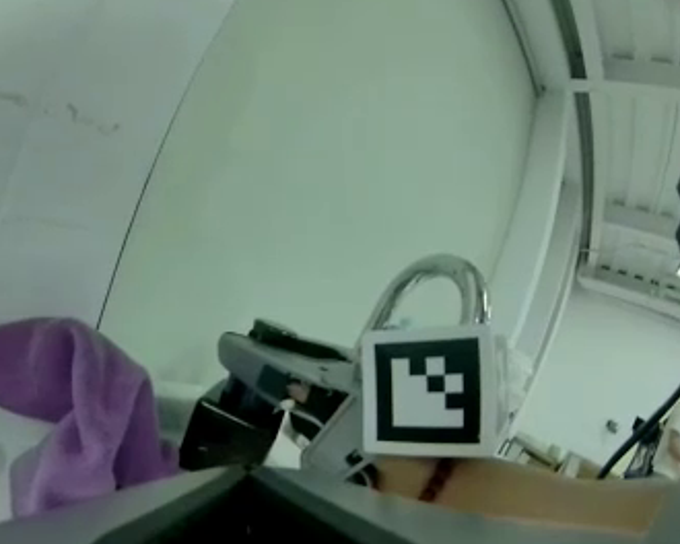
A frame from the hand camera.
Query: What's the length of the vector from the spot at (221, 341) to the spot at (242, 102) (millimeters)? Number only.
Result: 383
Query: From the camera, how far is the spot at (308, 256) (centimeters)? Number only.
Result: 59.5
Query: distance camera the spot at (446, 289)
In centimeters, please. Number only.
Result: 115.3
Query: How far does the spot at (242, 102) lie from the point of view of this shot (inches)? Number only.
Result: 17.1
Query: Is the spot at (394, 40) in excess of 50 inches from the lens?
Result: No.
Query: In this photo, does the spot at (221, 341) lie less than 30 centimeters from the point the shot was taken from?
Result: Yes.
